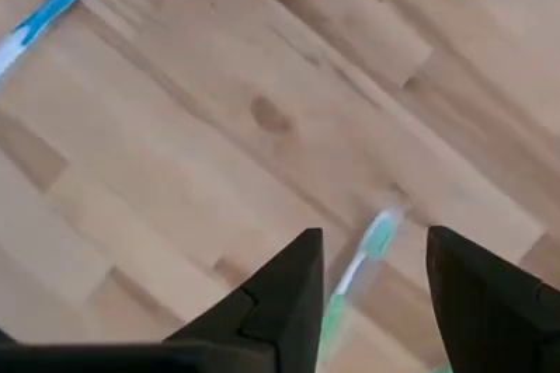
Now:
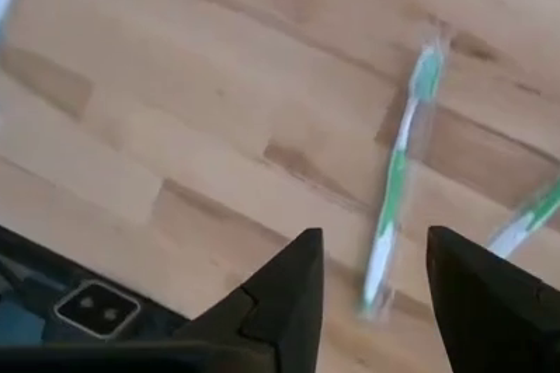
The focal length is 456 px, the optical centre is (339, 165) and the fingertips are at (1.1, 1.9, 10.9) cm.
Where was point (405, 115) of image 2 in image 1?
[351, 264]
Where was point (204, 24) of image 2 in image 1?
[188, 137]
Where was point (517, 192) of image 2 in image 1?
[436, 355]
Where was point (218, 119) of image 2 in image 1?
[178, 225]
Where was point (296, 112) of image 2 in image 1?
[253, 237]
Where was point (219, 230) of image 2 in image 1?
[151, 327]
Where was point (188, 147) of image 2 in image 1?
[143, 243]
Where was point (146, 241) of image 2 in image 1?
[75, 321]
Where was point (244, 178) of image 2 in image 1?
[188, 284]
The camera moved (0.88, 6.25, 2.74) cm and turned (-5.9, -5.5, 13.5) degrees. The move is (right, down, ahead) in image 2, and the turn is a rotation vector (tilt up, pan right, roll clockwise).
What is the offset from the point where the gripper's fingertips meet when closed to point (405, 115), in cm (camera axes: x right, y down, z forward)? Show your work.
In image 1: (351, 264)
Lens distortion: small
Corrected for the turn = (351, 264) rotated by (5.9, 5.5, -13.5) degrees = (411, 206)
Disparity in y = 206 - 115 = 91 px
Pixels from centre = 206 - 165 = 41 px
Depth = (focal length * move down - pixels from centre * move ahead) / disparity = (456 * 6.25 - 41 * 2.74) / 91 = (2850 - 112.34) / 91 = 2737.66 / 91 = 30.1 cm
Right of the camera = (x - centre x) * depth / focal length = (405 - 339) * 30.1 / 456 = 4.4 cm
Down from the camera = (y - centre y) * depth / focal length = (115 - 165) * 30.1 / 456 = -3.3 cm
Offset = (right, down, depth) - fingertips = (4.4, -3.3, 30.1) - (1.1, 1.9, 10.9) = (3.3, -5.2, 19.2) cm
Would closing now pinch that exact spot? no
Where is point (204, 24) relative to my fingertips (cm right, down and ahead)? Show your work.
In image 1: (188, 137)
Lens distortion: small
Corrected for the turn = (188, 137) rotated by (5.9, 5.5, -13.5) degrees = (226, 122)
Disparity in y = 122 - 24 = 98 px
Pixels from centre = 122 - 165 = -43 px
Depth = (focal length * move down - pixels from centre * move ahead) / disparity = (456 * 6.25 - (-43) * 2.74) / 98 = (2850 - (-117.82)) / 98 = 2967.82 / 98 = 30.3 cm
Right of the camera = (x - centre x) * depth / focal length = (204 - 339) * 30.3 / 456 = -9.0 cm
Down from the camera = (y - centre y) * depth / focal length = (24 - 165) * 30.3 / 456 = -9.4 cm
Offset = (right, down, depth) - fingertips = (-9.0, -9.4, 30.3) - (1.1, 1.9, 10.9) = (-10.1, -11.3, 19.4) cm
Would closing now pinch that exact spot? no
